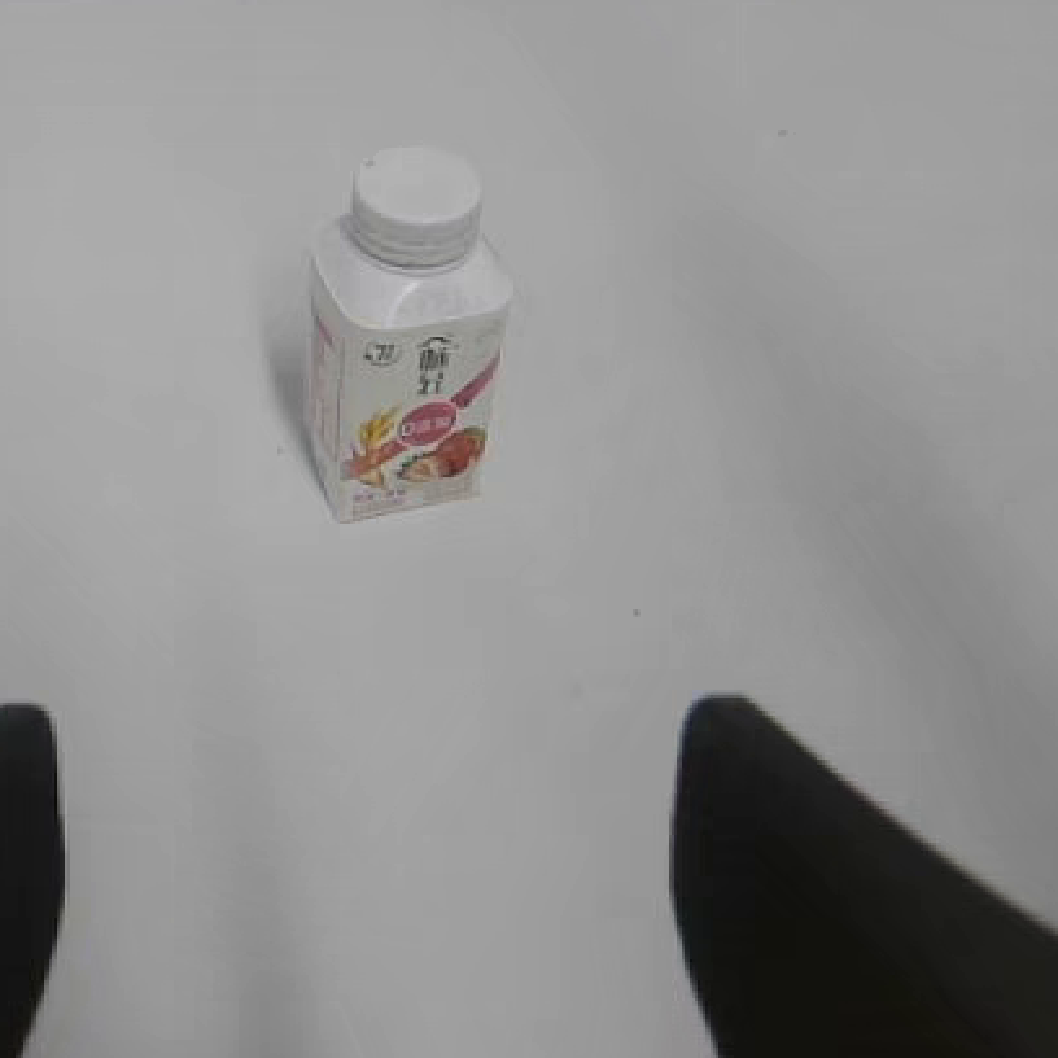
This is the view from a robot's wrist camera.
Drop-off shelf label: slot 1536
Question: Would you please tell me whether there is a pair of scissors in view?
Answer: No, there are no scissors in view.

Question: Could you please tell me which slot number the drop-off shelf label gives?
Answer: Slot 1536

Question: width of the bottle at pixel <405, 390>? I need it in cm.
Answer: about 6 centimeters

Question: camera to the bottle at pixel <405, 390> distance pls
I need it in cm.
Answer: about 36 centimeters

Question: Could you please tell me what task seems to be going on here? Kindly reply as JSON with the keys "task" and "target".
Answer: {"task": "approaching an object, apparently to grasp it", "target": "small white bottle"}

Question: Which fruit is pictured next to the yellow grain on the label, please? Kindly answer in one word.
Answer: Strawberry

